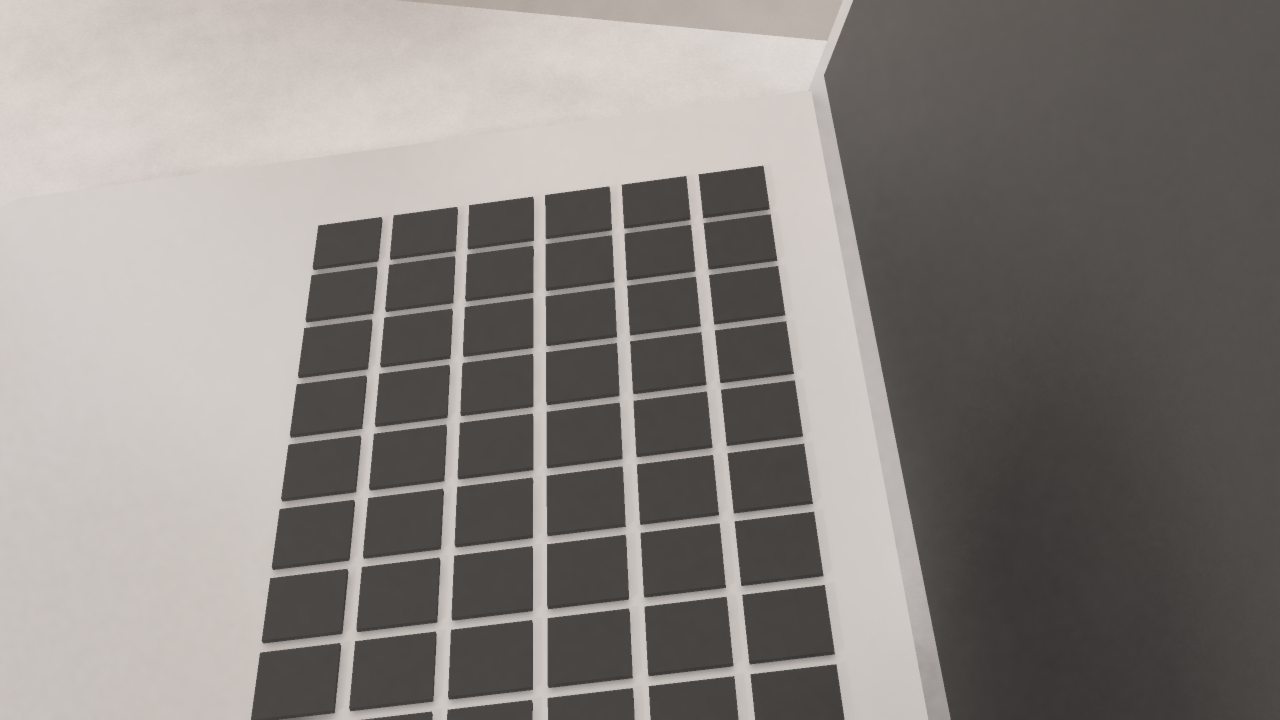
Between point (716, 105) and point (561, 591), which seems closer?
point (561, 591)

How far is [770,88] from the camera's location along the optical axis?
50.1cm

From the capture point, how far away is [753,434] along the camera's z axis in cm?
39.0

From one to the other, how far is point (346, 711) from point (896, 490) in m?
0.115

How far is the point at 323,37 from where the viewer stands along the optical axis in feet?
1.804

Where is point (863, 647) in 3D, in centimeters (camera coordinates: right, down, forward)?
(4.2, 5.4, 34.8)

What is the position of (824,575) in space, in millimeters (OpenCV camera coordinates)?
(36, 42, 361)

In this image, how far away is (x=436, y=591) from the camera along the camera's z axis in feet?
1.216

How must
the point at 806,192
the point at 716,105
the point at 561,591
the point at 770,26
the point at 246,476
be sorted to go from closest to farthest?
the point at 561,591
the point at 246,476
the point at 806,192
the point at 716,105
the point at 770,26

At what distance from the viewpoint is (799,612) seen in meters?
0.354

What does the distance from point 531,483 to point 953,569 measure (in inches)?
3.82

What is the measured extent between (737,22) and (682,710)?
1.018 feet

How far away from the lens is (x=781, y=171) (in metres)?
0.454

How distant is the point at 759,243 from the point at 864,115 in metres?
0.038

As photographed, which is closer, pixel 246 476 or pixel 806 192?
pixel 246 476

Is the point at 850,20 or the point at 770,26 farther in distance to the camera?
the point at 770,26

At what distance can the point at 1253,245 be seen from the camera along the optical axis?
24.9cm

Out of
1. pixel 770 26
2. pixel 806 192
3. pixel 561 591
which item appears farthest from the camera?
pixel 770 26

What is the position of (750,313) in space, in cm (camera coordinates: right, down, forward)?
(2.5, -1.0, 41.7)

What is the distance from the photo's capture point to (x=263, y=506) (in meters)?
0.396

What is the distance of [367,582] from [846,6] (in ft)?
0.616

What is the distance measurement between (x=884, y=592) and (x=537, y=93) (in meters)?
0.210

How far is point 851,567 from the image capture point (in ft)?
1.187
